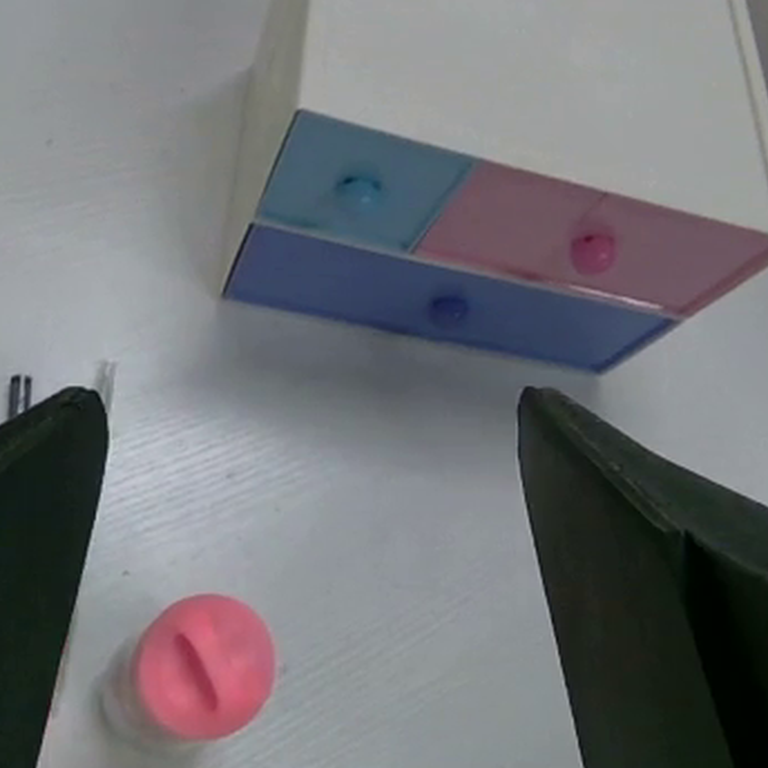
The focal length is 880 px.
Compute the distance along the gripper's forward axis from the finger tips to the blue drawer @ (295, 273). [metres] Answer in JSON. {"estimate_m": 0.203}
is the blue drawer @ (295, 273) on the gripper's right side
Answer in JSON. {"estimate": false}
